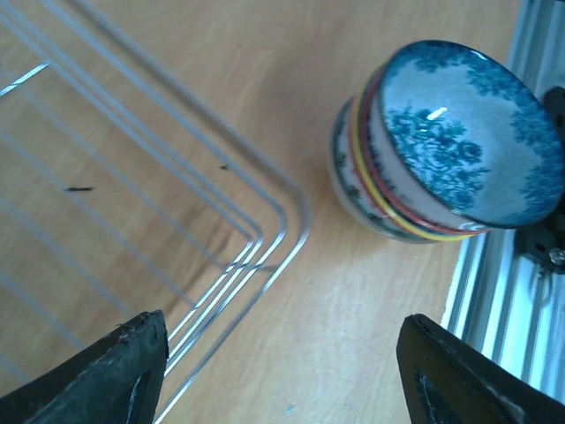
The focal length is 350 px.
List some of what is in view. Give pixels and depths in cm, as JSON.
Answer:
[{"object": "aluminium rail", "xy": [520, 291], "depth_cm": 30.7}]

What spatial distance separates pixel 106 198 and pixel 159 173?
0.042m

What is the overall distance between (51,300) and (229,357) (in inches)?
4.95

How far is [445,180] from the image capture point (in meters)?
0.227

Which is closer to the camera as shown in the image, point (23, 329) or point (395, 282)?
point (23, 329)

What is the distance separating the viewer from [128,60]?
283 mm

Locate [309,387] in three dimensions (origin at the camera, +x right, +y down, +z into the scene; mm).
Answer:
(22, 129, 250)

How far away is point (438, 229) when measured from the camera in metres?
0.189

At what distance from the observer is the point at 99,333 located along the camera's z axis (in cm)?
23.0

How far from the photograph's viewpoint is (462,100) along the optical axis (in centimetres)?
22.8

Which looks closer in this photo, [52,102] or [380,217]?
[380,217]

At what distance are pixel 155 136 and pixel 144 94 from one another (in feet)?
0.123

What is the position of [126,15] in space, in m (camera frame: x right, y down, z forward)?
(-0.131, -0.166, 0.293)

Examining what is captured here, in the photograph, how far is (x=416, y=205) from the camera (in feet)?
0.591

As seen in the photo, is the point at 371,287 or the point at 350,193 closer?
the point at 350,193

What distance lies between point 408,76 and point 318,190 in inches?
4.43

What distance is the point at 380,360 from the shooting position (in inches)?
10.47

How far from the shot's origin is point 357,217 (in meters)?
0.231
